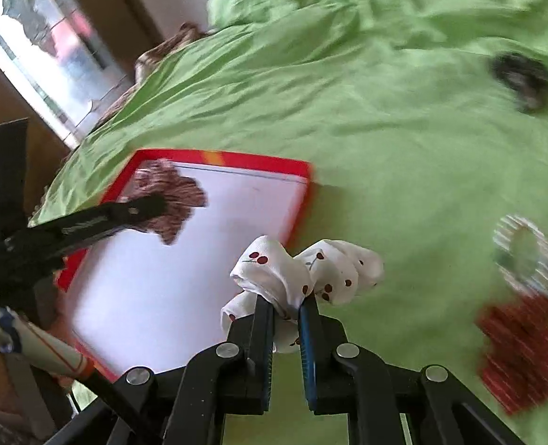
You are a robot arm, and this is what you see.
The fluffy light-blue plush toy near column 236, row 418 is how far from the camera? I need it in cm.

I don't see the fluffy light-blue plush toy anywhere in the frame.

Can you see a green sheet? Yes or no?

yes

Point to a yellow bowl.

I'd need a view that shows the yellow bowl, and this one doesn't.

